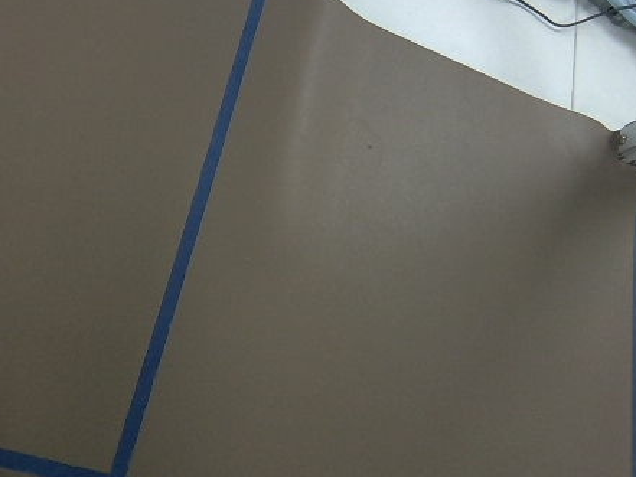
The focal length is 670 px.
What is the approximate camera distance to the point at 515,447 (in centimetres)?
51.8

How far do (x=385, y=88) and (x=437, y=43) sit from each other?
8.58 inches

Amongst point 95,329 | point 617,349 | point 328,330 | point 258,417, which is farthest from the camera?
point 617,349

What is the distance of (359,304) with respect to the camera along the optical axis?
49.7 cm

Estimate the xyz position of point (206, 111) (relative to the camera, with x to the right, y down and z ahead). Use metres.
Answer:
(-0.082, -0.094, 0.488)

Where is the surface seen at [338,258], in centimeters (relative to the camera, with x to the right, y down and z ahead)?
(1.5, 1.5, 50.0)

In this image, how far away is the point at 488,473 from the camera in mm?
503

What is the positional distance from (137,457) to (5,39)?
0.290 m

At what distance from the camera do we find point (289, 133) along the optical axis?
1.678 ft

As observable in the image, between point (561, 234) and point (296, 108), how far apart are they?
259 millimetres

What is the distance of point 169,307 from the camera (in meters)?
0.439

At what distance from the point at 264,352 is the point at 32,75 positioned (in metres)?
0.246

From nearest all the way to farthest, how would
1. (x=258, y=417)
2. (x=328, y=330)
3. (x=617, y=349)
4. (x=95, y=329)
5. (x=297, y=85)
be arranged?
(x=95, y=329)
(x=258, y=417)
(x=328, y=330)
(x=297, y=85)
(x=617, y=349)

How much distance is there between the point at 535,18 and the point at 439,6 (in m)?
0.137

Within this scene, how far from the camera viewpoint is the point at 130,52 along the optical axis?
476mm

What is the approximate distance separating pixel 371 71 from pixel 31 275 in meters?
0.315

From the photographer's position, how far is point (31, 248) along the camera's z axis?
413mm

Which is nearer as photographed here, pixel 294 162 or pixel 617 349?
pixel 294 162

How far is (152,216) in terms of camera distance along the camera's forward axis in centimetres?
45.1

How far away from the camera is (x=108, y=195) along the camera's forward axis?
1.450 feet

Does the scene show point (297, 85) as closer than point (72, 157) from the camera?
No

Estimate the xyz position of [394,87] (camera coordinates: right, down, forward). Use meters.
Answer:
(0.064, -0.128, 0.565)
